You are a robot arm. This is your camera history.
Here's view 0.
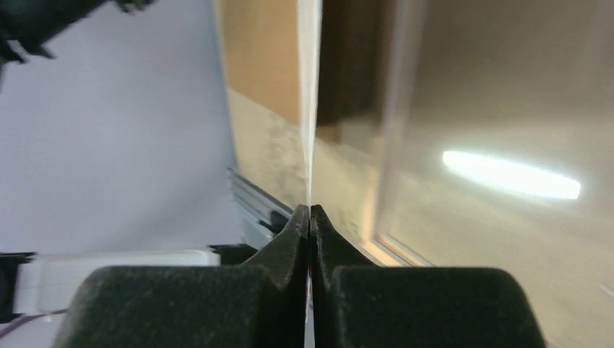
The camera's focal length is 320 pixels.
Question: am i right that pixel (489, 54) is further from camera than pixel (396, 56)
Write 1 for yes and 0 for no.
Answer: 0

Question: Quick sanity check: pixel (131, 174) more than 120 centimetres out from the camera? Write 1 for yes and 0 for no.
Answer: 0

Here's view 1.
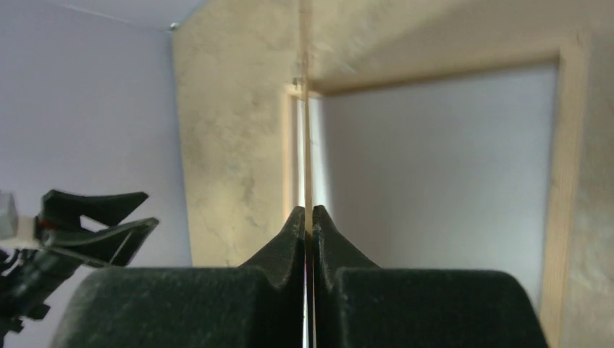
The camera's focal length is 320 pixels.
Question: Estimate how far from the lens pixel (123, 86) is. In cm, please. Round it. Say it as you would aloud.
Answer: seventy-three centimetres

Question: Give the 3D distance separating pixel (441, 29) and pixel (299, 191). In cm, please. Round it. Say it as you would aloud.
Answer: twenty-seven centimetres

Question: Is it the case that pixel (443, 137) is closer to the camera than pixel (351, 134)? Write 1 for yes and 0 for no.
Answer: 1

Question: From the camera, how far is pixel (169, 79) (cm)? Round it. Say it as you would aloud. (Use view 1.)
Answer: eighty centimetres

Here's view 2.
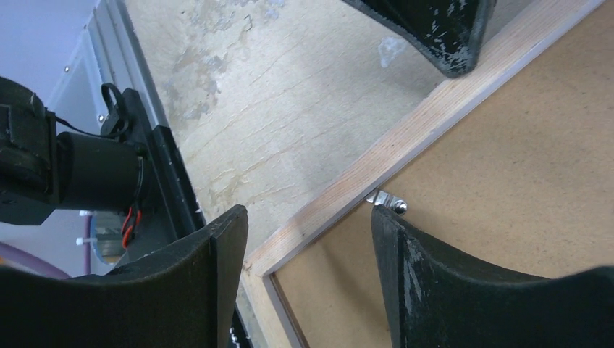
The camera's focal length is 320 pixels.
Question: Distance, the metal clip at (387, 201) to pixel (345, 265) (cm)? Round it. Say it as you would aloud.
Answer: four centimetres

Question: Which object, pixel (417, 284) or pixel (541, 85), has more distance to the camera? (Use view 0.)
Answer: pixel (541, 85)

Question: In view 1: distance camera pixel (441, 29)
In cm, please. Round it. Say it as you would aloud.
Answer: thirty centimetres

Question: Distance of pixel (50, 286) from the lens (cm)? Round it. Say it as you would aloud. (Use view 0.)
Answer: thirty-two centimetres

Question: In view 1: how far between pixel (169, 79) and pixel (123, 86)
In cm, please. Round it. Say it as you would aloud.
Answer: eleven centimetres

